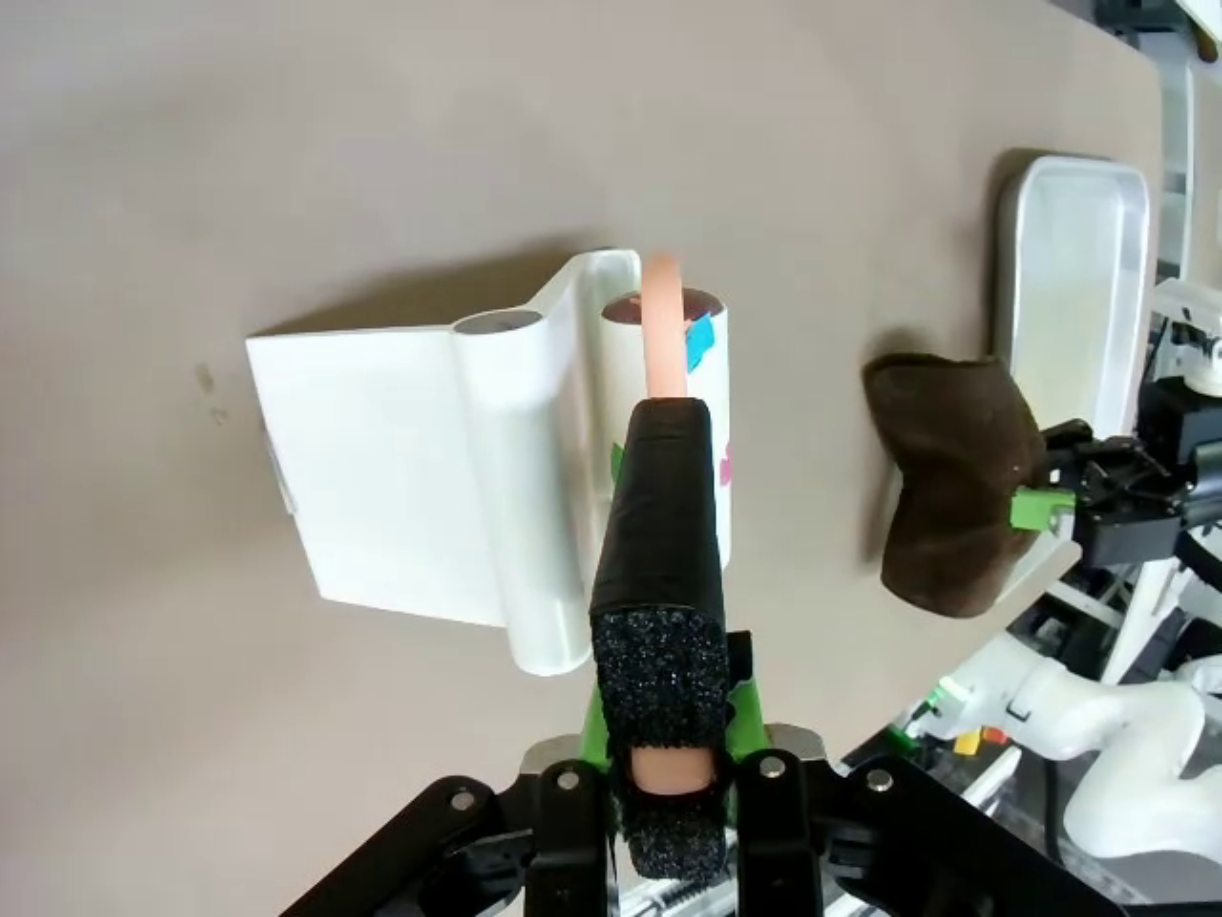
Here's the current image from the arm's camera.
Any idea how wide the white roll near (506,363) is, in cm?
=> around 2.2 cm
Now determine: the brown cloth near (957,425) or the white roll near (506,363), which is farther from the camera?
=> the brown cloth
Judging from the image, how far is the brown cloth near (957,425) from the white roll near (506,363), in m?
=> around 0.276 m
